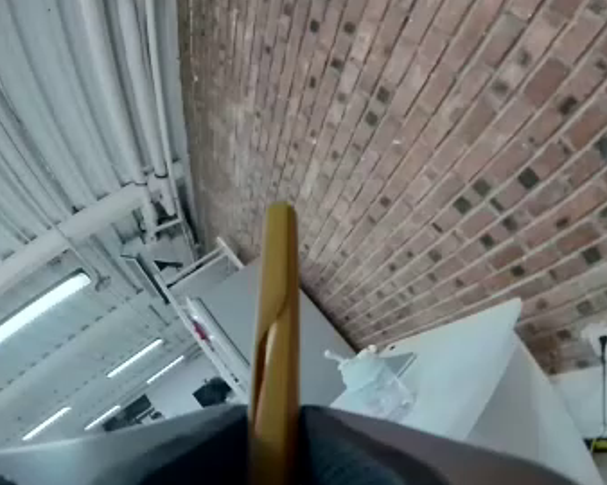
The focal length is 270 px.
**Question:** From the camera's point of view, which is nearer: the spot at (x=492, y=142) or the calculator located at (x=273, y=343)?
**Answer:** The calculator located at (x=273, y=343), I think.

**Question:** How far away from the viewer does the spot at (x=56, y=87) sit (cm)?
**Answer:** 117.5 cm from the camera.

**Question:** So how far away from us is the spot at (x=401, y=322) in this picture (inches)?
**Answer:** The spot at (x=401, y=322) sits about 44.9 in away.

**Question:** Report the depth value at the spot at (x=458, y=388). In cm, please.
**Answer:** Somewhere near 44.7 cm.

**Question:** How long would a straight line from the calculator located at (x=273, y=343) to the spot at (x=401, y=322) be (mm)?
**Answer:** ~1169 mm

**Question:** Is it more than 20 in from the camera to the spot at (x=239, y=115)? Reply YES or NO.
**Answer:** YES

